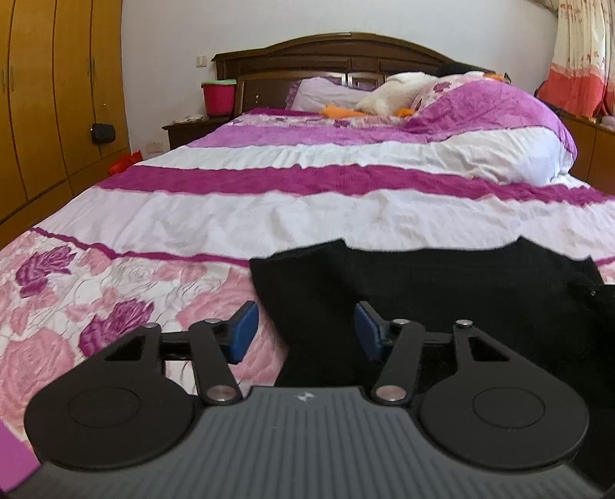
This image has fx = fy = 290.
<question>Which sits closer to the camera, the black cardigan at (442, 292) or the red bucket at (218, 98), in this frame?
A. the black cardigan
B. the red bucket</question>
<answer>A.</answer>
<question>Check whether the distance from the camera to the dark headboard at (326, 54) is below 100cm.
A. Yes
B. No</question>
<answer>B.</answer>
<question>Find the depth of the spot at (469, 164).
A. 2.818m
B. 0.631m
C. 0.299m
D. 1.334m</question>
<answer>B.</answer>
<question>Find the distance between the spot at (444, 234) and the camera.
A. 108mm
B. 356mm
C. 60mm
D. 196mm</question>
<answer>B.</answer>
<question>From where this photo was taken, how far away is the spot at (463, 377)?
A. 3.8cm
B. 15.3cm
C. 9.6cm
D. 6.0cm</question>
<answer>D.</answer>
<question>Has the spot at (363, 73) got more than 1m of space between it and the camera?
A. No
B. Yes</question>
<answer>B.</answer>
